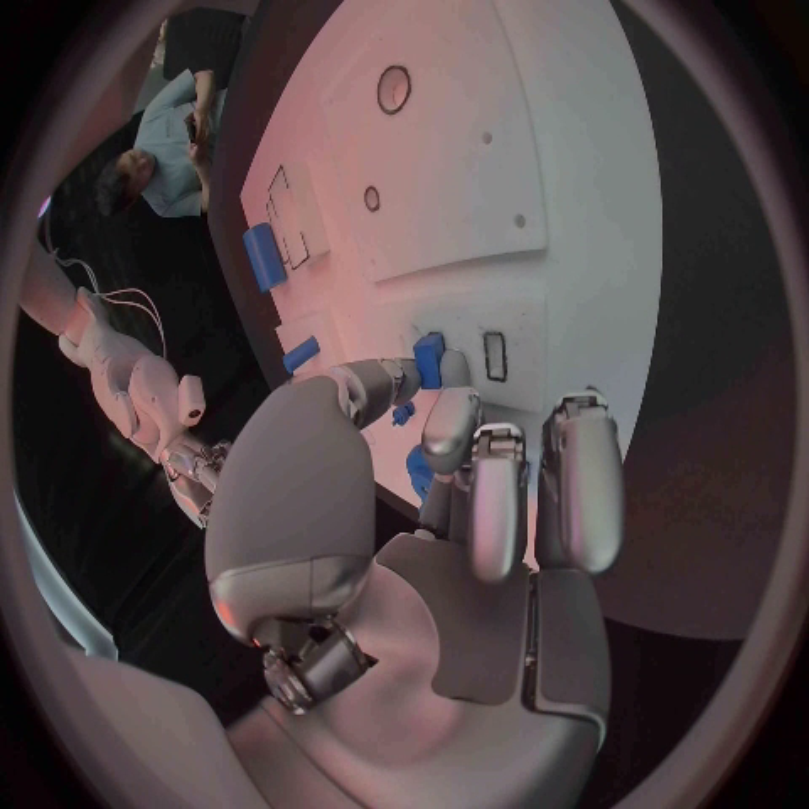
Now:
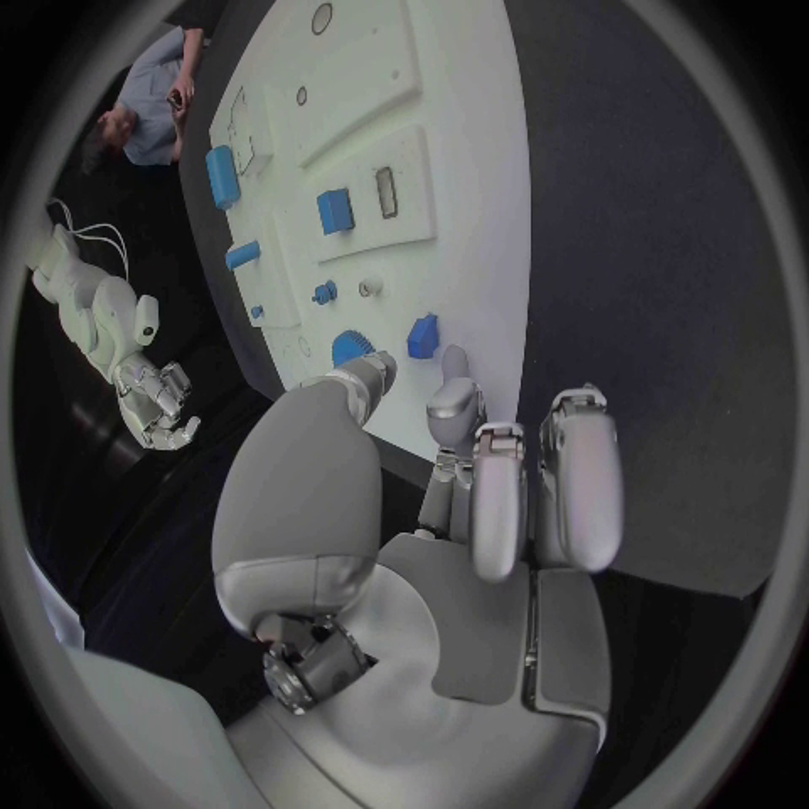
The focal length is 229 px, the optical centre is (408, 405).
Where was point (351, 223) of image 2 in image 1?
[446, 371]
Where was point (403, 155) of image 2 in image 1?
[522, 328]
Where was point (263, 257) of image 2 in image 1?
[323, 353]
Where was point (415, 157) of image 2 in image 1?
[536, 333]
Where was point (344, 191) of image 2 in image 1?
[438, 335]
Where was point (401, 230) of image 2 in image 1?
[510, 397]
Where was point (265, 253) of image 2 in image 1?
[325, 350]
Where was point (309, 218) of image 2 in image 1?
[385, 338]
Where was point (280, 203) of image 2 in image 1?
[343, 306]
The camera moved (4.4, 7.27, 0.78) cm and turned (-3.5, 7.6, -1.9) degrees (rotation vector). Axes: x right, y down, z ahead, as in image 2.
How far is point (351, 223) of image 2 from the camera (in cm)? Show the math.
In image 1: (446, 371)
Lens distortion: too large to triangulate
Estimated depth ~ 13.1 cm
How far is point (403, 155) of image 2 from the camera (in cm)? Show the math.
In image 1: (522, 328)
Lens distortion: too large to triangulate
Estimated depth ~ 9.5 cm
